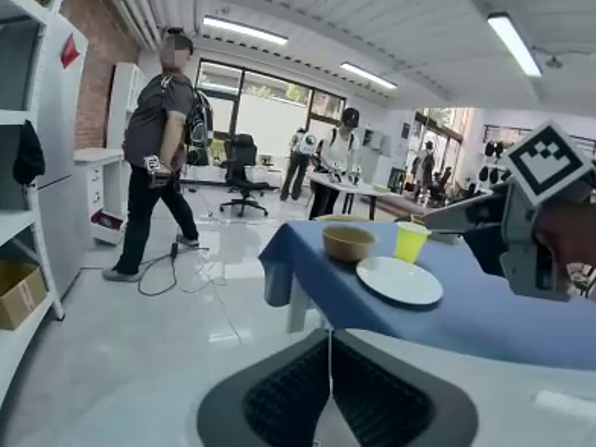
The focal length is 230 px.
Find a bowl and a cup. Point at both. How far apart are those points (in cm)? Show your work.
Bowl: pixel (347, 244), depth ≈ 41.9 cm
Cup: pixel (411, 236), depth ≈ 47.1 cm
Difference in the image plane ≈ 14.1 cm
Depth difference = 47.1 − 41.9 = 5.2 cm
Distance = √(difference in the image plane² + depth difference²) = √(14.1² + 5.2²) = 15.0 cm
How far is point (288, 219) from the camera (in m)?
3.245
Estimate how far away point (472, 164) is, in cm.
534.4
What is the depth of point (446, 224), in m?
0.253
